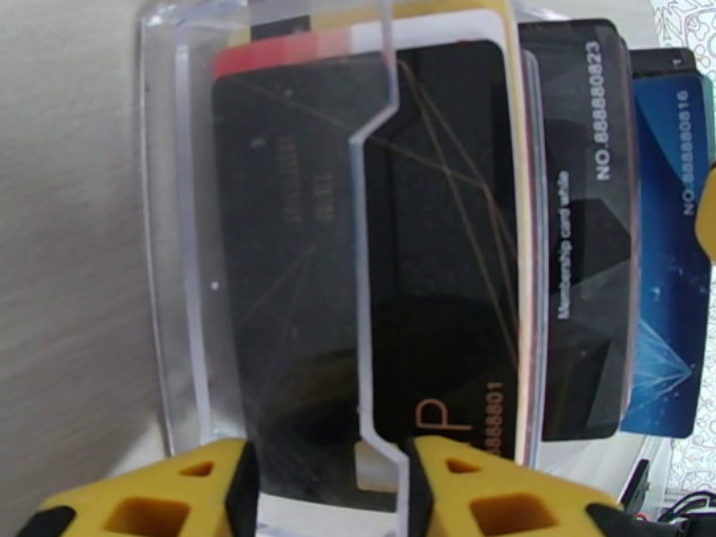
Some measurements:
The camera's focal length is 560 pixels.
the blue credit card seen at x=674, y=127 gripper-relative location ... 82 mm to the right, 51 mm up, 44 mm forward
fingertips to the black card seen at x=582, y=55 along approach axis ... 29 mm
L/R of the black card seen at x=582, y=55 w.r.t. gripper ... right
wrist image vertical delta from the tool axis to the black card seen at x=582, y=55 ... 68 mm up
